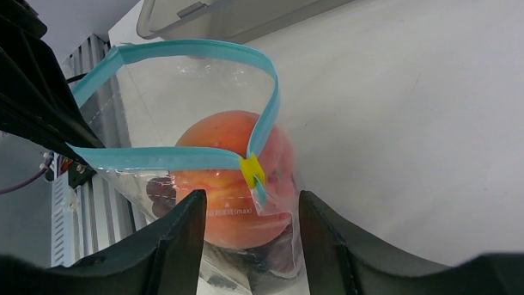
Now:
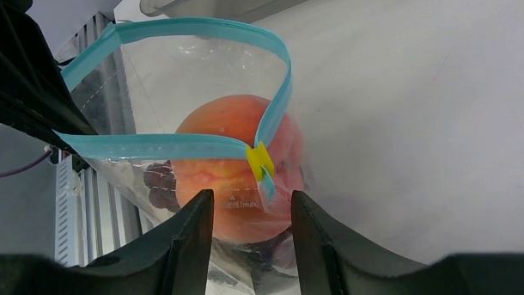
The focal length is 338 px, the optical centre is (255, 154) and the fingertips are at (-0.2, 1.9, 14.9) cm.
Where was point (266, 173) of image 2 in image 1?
[258, 181]
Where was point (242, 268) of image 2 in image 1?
[240, 271]
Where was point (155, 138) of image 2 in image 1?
[157, 151]
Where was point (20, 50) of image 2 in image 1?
[39, 73]
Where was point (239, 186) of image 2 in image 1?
[233, 194]
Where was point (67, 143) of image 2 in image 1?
[79, 155]
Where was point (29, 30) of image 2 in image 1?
[45, 54]
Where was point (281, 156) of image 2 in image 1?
[272, 166]
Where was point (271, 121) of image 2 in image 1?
[261, 134]
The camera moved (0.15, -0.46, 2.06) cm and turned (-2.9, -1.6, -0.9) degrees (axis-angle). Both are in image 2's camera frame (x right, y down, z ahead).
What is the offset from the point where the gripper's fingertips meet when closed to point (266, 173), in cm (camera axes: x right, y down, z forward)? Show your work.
Match in image 1: (258, 181)
Lens distortion: small
With the camera's turn undone = (258, 181) rotated by (2.9, 1.6, 0.9) degrees = (267, 164)
Disparity in y = 164 - 173 = -9 px, too small to triangulate
Depth ≈ 15.1 cm
Right of the camera = (x - centre x) × depth / focal length = (266 - 255) × 15.1 / 338 = 0.5 cm
Down from the camera = (y - centre y) × depth / focal length = (173 - 154) × 15.1 / 338 = 0.8 cm
From the fingertips = (right, down, depth) - fingertips = (0.5, 0.8, 15.1) - (-0.2, 1.9, 14.9) = (0.7, -1.1, 0.2) cm
Would closing now pinch that exact spot? maybe
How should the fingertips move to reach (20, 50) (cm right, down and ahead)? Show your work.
Match in image 1: (39, 73)
Lens distortion: small
With the camera's turn undone = (39, 73) rotated by (2.9, 1.6, 0.9) degrees = (51, 53)
Disparity in x = 51 - 20 = 31 px
Pixels from centre = 51 - 255 = -204 px
Depth = (focal length × move right - pixels from centre × move ahead) / disparity = (338 × 0.15 - (-204) × 2.06) / 31 = (50.7 - (-420.24)) / 31 = 470.94 / 31 = 15.2 cm
Right of the camera = (x - centre x) × depth / focal length = (20 - 255) × 15.2 / 338 = -10.6 cm
Down from the camera = (y - centre y) × depth / focal length = (50 - 154) × 15.2 / 338 = -4.7 cm
From the fingertips = (right, down, depth) - fingertips = (-10.6, -4.7, 15.2) - (-0.2, 1.9, 14.9) = (-10.4, -6.6, 0.3) cm
Would closing now pinch that exact spot? no
